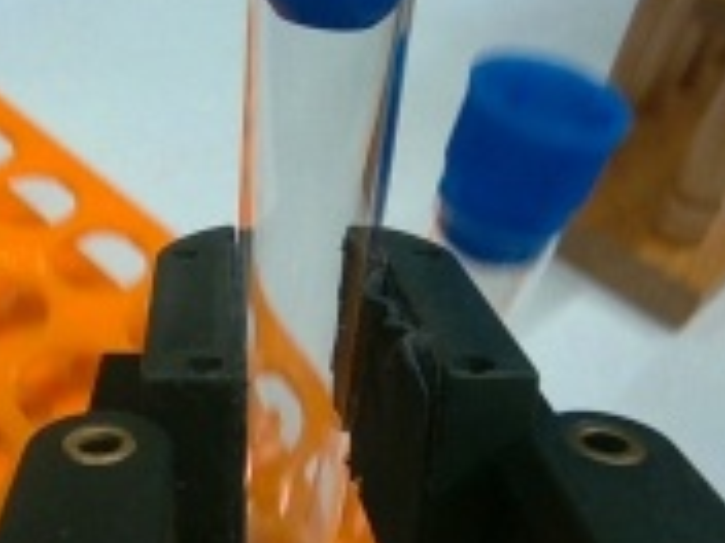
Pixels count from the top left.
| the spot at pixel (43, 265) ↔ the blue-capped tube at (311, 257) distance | 10 cm. |
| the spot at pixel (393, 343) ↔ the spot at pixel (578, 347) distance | 17 cm. |
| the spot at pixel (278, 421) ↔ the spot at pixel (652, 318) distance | 20 cm. |
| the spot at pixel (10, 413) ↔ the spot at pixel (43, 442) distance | 7 cm. |
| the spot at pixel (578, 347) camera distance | 25 cm. |
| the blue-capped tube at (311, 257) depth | 8 cm. |
